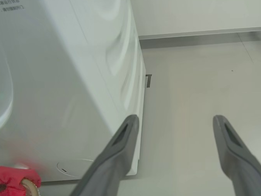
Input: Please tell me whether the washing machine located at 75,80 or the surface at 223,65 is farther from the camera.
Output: The surface at 223,65
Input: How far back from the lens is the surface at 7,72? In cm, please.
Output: 27.8 centimetres
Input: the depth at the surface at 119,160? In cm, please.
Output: 8.0 centimetres
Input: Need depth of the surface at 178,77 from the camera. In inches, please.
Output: 31.7 inches
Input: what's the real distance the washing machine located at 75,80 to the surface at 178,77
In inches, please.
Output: 23.6 inches
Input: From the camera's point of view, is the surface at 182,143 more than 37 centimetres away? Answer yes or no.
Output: Yes
